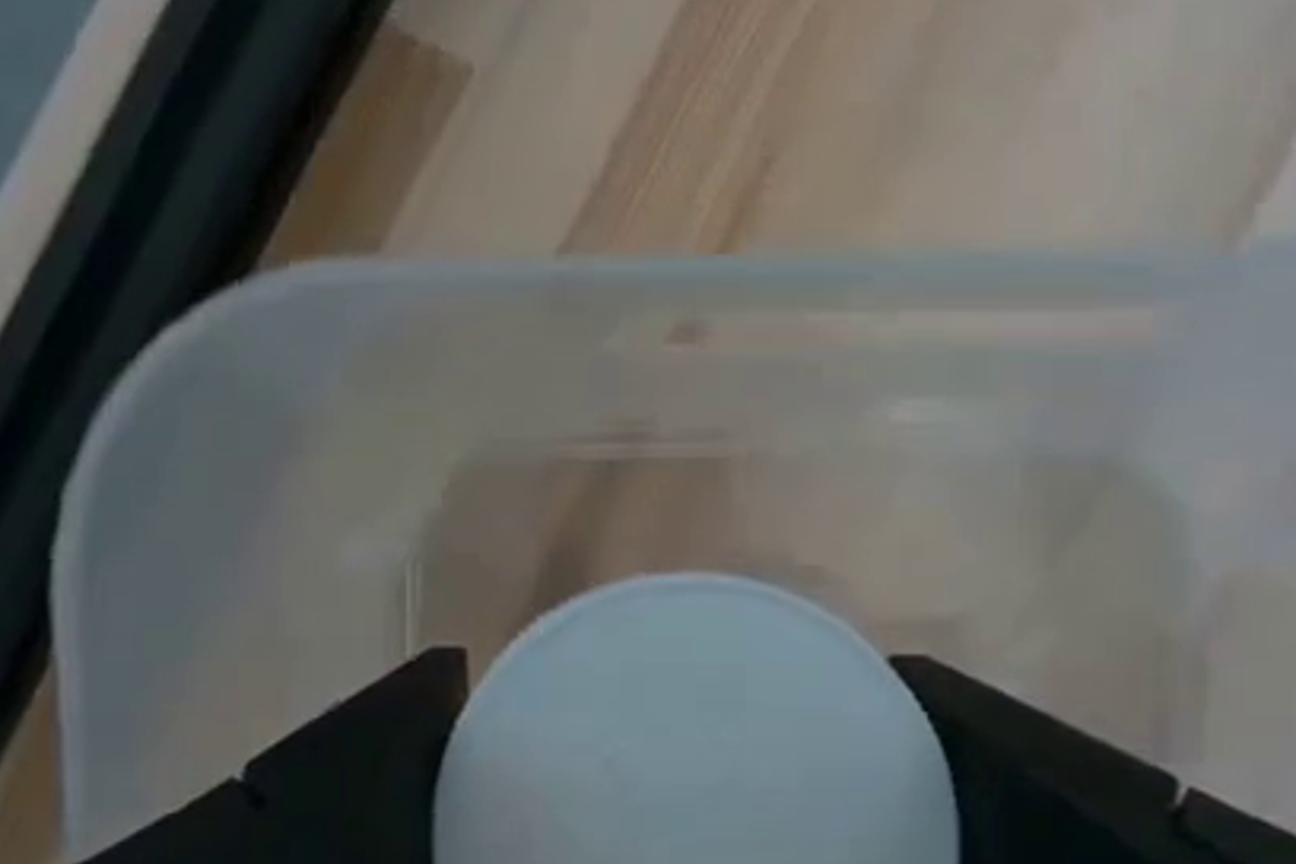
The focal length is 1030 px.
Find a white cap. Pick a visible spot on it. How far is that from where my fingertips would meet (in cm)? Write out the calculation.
Where the fingertips would meet: pixel (696, 711), depth ≈ 11.0 cm
White cap: pixel (697, 840), depth ≈ 8.4 cm
Ahead = object depth - fingertip depth = 8.4 - 11.0 = -2.6 cm
Right of the fingertips ≈ -0.2 cm
Down from the fingertips ≈ 0.6 cm
Straight-line distance = √(ahead² + right² + down²) = √((-2.6)² + (-0.2)² + 0.6²) = 2.7 cm
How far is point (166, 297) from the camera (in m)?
0.14
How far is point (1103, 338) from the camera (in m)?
0.15
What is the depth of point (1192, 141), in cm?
15.2
